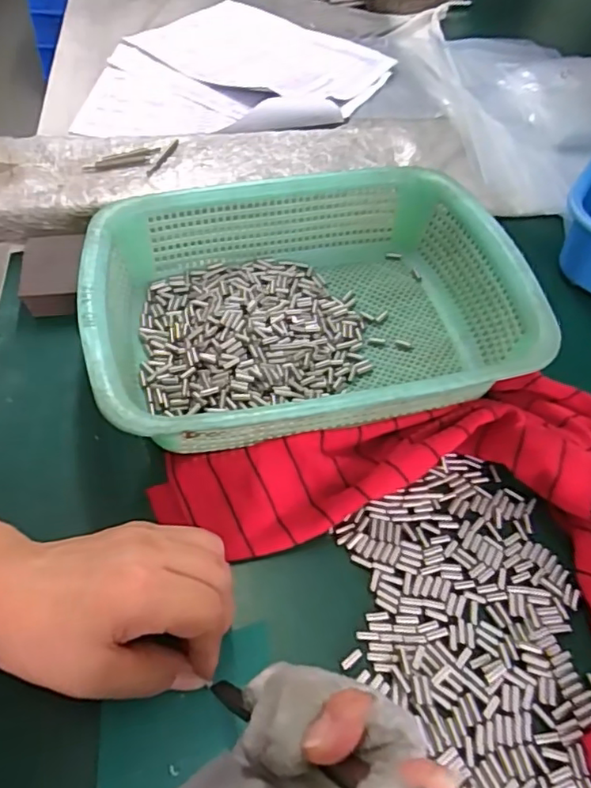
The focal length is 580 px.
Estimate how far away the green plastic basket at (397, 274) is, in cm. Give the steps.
Opposite edges: (82, 350), (534, 274)
Physical span ≈ 33.6 cm
Apparent span = √((534 - 82)² + (350 - 274)²) = 458 px
Depth = focal length × physical span / apparent span = 580 × 33.6 / 458 = 42.6 cm
